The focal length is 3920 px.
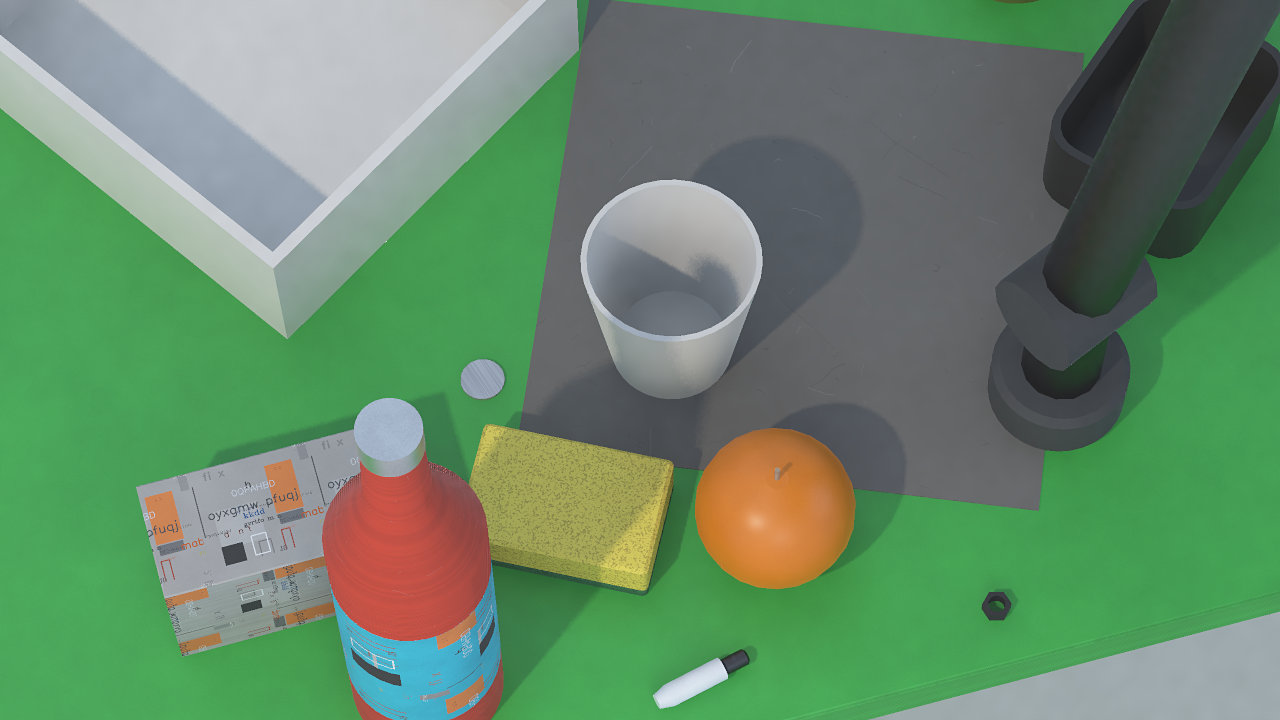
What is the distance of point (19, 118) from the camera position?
2092mm

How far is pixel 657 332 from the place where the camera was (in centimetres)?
203.7

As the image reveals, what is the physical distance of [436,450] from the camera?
79.30 inches

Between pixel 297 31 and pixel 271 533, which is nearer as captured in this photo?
pixel 271 533

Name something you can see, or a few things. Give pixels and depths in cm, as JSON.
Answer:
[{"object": "bottle", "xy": [412, 579], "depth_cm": 176.3}, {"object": "sponge", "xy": [572, 508], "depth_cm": 196.6}]

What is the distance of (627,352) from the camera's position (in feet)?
6.47

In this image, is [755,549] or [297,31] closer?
[755,549]

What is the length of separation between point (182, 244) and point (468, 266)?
0.15m

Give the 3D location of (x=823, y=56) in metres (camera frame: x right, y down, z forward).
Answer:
(0.099, -0.164, 2.113)

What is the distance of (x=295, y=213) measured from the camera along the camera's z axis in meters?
2.07

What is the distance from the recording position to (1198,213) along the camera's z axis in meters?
2.02

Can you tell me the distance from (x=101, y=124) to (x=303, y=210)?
12.5 centimetres

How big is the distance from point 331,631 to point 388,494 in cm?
27.2

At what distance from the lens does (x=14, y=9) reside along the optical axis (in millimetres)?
2116

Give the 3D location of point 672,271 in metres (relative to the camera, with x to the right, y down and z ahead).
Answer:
(0.017, -0.046, 2.033)

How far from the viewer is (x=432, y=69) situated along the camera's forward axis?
2.11 metres

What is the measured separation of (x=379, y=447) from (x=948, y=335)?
0.45 metres

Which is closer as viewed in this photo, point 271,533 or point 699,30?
point 271,533
